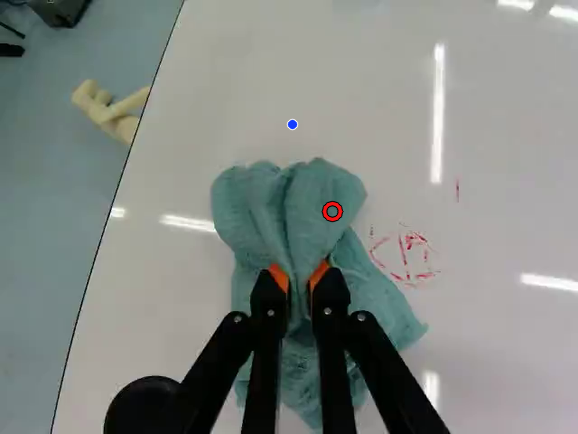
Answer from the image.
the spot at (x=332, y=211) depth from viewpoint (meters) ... 0.186
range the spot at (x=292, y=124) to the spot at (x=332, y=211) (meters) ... 0.125
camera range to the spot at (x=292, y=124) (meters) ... 0.248
